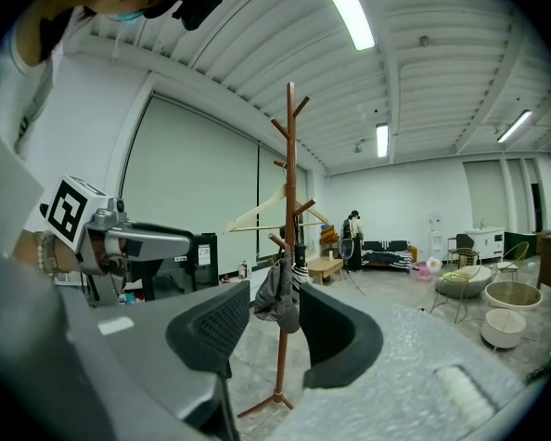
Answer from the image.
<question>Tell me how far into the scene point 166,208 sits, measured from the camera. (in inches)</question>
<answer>Point 166,208 sits about 46.8 in away.</answer>
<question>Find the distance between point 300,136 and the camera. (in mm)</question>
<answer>That's 2523 mm.</answer>
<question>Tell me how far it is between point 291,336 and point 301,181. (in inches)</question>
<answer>~120.7 in</answer>
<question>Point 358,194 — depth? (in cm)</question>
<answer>That's 352.1 cm.</answer>
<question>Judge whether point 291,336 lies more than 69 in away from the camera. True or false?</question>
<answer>false</answer>
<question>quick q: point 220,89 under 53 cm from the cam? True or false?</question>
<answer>false</answer>
